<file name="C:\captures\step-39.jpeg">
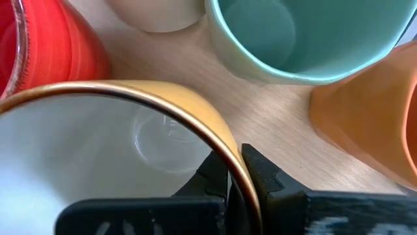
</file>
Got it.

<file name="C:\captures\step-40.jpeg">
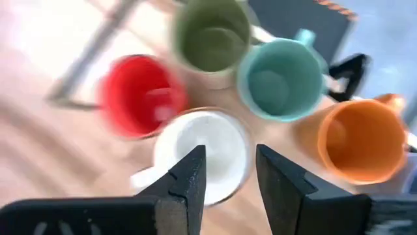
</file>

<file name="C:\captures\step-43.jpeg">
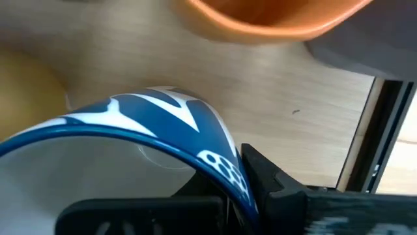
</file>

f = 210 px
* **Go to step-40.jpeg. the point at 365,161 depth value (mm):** 243
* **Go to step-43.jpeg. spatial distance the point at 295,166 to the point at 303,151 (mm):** 15
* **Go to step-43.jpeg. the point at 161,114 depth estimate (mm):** 73
